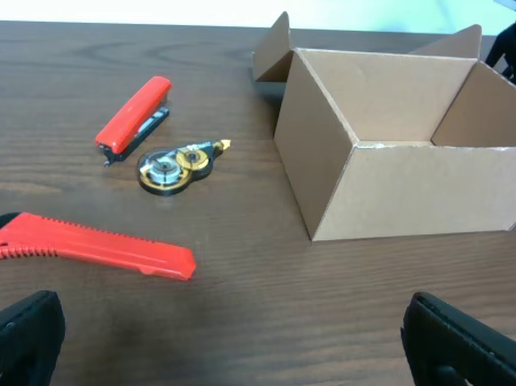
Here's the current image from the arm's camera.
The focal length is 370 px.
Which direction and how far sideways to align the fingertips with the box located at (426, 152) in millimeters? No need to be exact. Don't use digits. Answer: right: one hundred twenty-seven millimetres
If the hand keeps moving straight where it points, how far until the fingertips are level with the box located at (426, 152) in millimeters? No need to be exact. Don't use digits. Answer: one hundred fifty-two millimetres
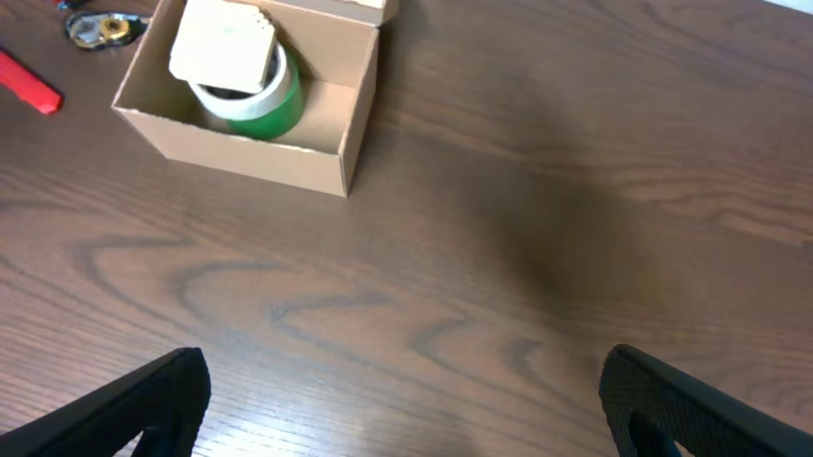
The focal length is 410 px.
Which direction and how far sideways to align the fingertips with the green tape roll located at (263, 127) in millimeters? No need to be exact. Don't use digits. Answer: left: one hundred thirty-eight millimetres
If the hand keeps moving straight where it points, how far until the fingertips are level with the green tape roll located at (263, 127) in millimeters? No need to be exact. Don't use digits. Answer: three hundred thirty-one millimetres
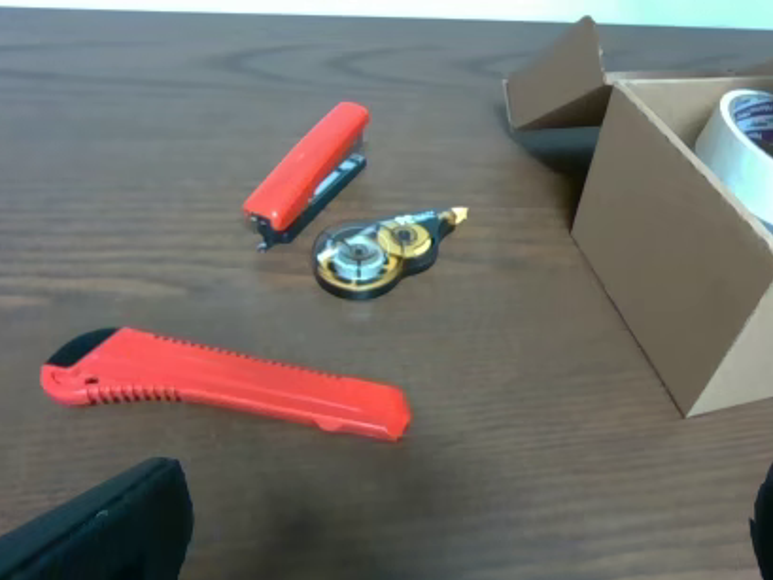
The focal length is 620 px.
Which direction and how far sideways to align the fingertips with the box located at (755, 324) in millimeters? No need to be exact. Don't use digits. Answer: right: one hundred twelve millimetres
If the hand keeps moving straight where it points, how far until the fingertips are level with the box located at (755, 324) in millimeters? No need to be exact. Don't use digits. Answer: one hundred thirty-five millimetres
